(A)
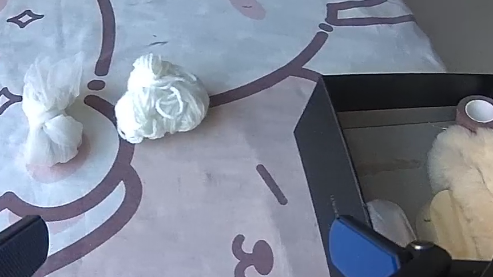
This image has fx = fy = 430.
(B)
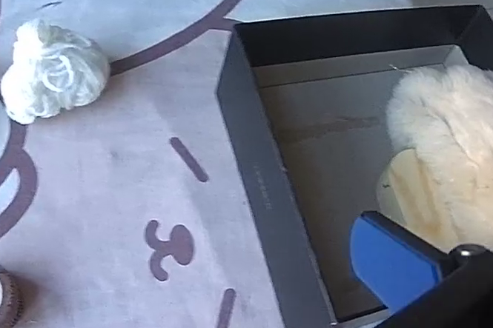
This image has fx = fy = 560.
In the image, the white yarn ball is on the left.
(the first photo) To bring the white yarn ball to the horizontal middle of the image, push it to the right.
